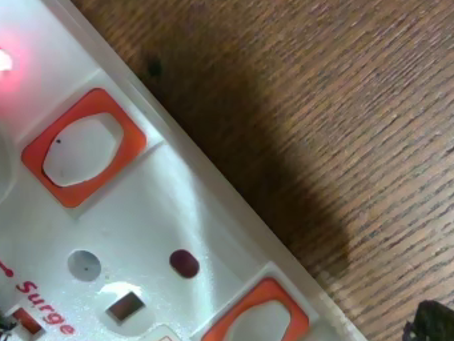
Depth aside, aligning with the orange-rimmed switch near x=262, y=325 needs a move of 1.2 cm right and 0.1 cm down.
